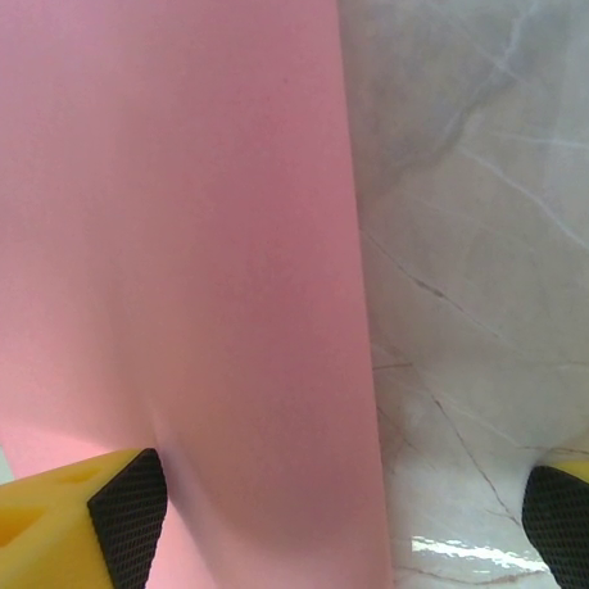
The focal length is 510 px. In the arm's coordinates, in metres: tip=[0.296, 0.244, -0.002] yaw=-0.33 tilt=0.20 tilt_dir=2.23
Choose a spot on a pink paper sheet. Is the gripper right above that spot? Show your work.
Pink paper sheet: at (153, 286)
Where the gripper would land: (353, 473)
Gap right in the picture ~ -0.031 m
Gap up in the picture ~ 0.037 m
Picture right, in the arm's axes = (cos(yaw), sin(yaw)) = (cos(-0.33), sin(-0.33)) = (0.946, -0.324)
Picture up, in the arm's axes = (-sin(yaw), cos(yaw)) = (0.324, 0.946)
Move = gap right * picture right + gap up * picture up = -0.031 * (0.946, -0.324) + 0.037 * (0.324, 0.946) = (-0.017, 0.045) m
Goal = tip + move = (0.296, 0.244) + (-0.017, 0.045) = (0.279, 0.289) m
Length of the move = sqrt((-0.017)**2 + 0.045**2) = 0.048 m
Lined up (within 0.02 m)? 0.048 >= 0.02, so no
